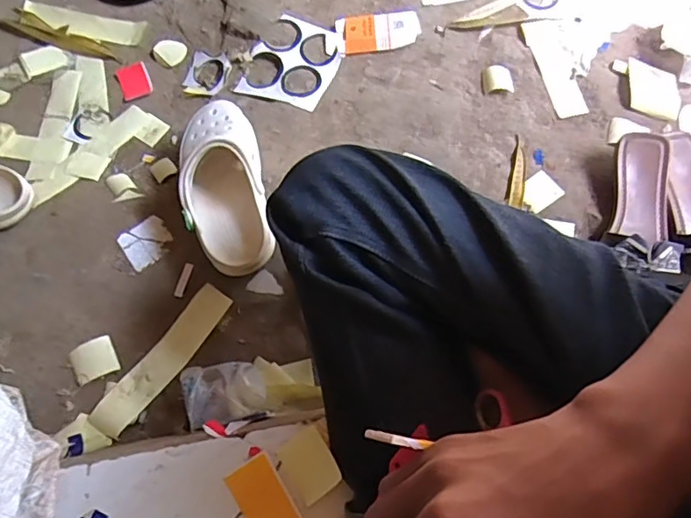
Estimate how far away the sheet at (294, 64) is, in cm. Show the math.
Edge pixels: (250, 50), (335, 76)
True span ~ 12.9 cm
Apparent span = sqrt((335 - 250)**2 + (76 - 50)**2) = 89 px
Focal length ~ 530 px
Distance = focal length * true span / apparent span = 530 * 12.9 / 89 = 76.8 cm
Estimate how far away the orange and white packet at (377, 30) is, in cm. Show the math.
Edge pixels: (335, 33), (420, 24)
True span ~ 12.4 cm
Apparent span = sqrt((420 - 335)**2 + (33 - 24)**2) = 85 px
Distance = focal length * true span / apparent span = 530 * 12.4 / 85 = 77.3 cm
